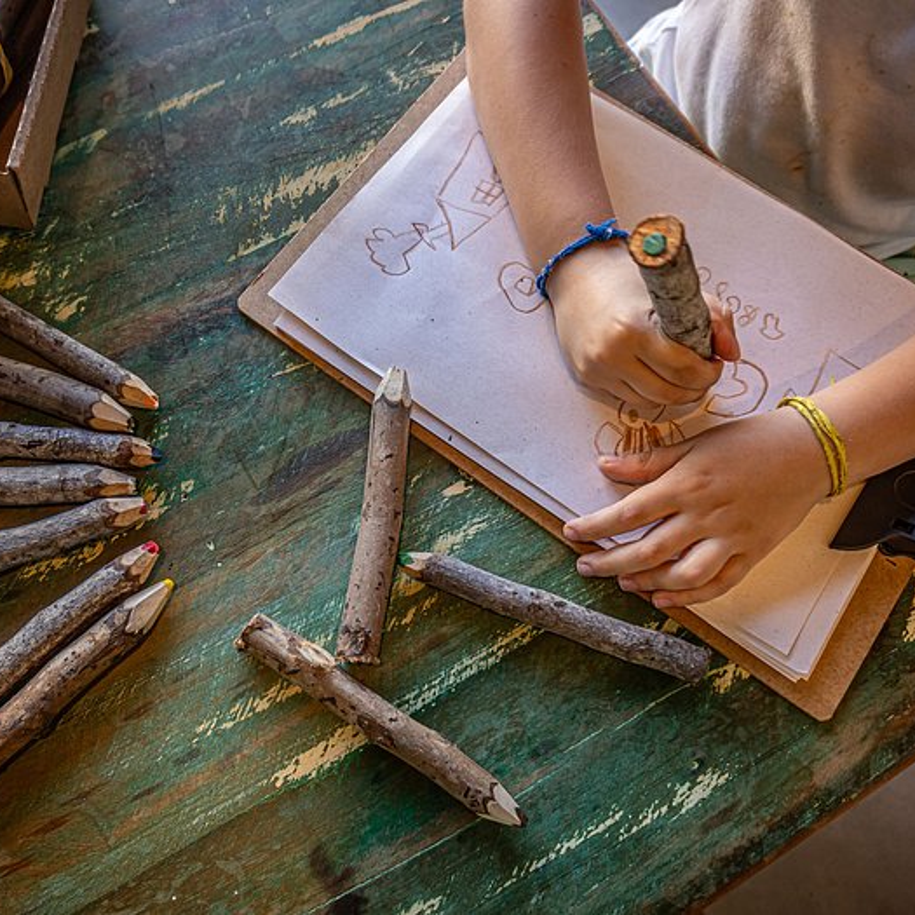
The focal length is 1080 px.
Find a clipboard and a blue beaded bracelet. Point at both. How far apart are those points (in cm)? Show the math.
Clipboard: at (851, 619), depth ≈ 47.5 cm
Blue beaded bracelet: at (576, 244), depth ≈ 48.9 cm
Difference across the image ≈ 20.4 cm
Depth difference = 48.9 − 47.5 = 1.4 cm
Total distance = √(difference across the image² + depth difference²) = √(20.4² + 1.4²) = 20.4 cm
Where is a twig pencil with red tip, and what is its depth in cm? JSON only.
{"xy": [13, 666], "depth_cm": 46.2}
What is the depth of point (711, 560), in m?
0.47
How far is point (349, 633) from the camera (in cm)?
46.6
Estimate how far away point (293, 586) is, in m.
0.48
